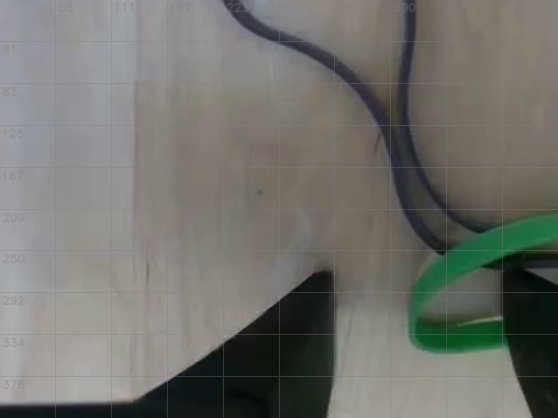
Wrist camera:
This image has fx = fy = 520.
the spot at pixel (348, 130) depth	94 millimetres
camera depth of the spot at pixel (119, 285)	112 millimetres
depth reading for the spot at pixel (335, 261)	104 millimetres
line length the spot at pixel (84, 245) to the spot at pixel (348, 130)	57 millimetres
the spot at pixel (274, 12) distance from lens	88 millimetres
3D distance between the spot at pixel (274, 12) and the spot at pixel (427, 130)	34 millimetres
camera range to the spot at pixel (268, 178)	99 millimetres
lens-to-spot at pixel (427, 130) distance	92 millimetres
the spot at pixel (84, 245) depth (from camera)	110 millimetres
